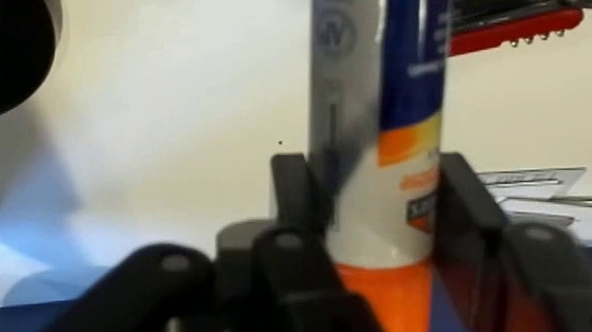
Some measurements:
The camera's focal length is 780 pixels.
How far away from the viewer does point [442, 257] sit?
approximately 165 mm

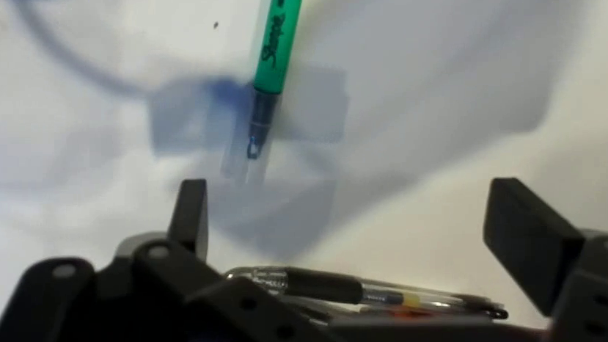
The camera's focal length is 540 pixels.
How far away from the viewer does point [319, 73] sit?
approximately 203 mm

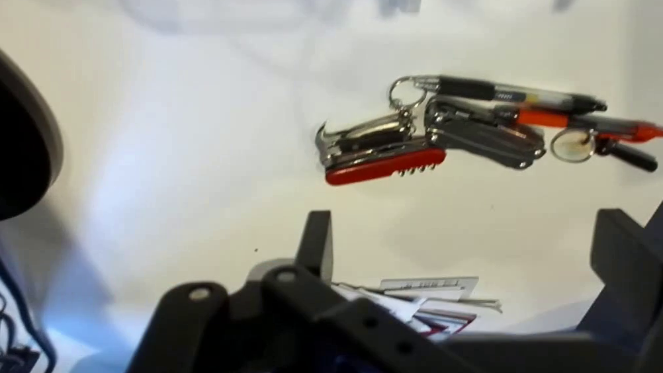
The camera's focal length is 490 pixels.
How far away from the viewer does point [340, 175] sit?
approximately 351 mm

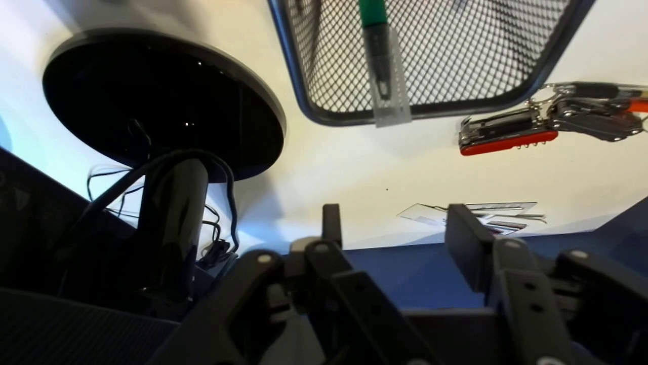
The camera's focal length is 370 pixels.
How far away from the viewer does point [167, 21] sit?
approximately 243 mm

